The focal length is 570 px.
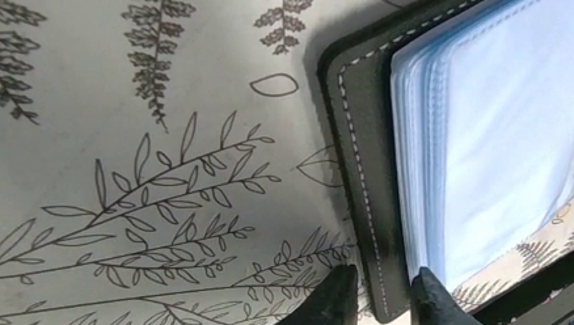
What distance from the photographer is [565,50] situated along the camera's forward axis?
12.2cm

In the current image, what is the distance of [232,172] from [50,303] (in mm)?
39

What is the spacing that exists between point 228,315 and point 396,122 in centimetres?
6.0

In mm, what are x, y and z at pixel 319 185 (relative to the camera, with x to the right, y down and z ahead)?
(7, 5, 122)

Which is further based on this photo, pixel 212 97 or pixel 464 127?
pixel 464 127

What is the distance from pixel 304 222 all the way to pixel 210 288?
0.081 ft

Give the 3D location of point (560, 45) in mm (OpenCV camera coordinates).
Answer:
(61, -27, 120)

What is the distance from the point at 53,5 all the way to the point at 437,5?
0.204ft

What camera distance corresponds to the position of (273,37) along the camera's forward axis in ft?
0.310

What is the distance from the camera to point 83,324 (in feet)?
0.368

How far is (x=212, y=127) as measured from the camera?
10.0cm

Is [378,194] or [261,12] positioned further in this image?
[378,194]

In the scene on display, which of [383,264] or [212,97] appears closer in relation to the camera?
[212,97]

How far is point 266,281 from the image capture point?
133 mm

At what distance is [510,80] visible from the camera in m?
0.119

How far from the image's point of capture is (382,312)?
16.3 centimetres

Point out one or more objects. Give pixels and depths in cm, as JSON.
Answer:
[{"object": "card holder", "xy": [361, 147], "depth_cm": 11.3}]

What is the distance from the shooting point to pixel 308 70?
10.2 centimetres
